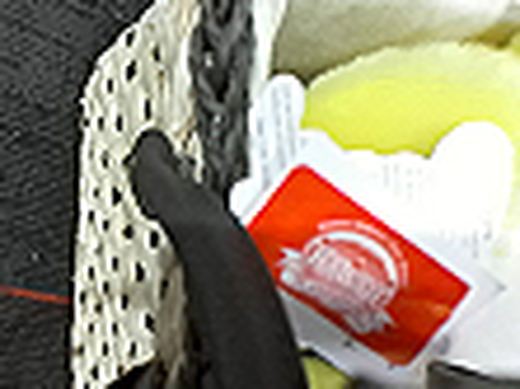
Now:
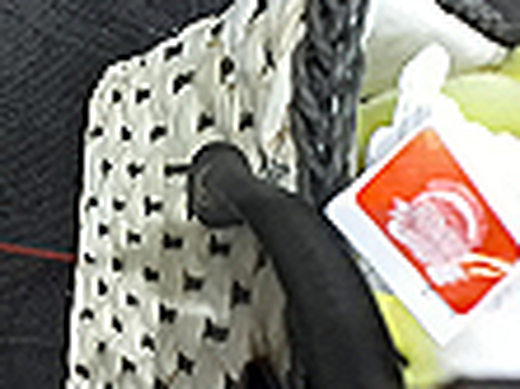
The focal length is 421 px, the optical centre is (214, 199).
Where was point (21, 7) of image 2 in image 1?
[71, 36]
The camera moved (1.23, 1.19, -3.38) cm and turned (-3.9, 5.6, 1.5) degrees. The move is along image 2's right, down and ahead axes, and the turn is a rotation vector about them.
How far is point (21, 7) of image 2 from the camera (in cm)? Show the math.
Same point in image 1: (71, 36)
Lens distortion: small
With the camera's turn undone = (71, 36) rotated by (3.9, -5.6, -1.5) degrees = (13, -1)
Parallax in x = 13 − 21 = -8 px, too small to triangulate
Depth by eye ≈ 26.5 cm
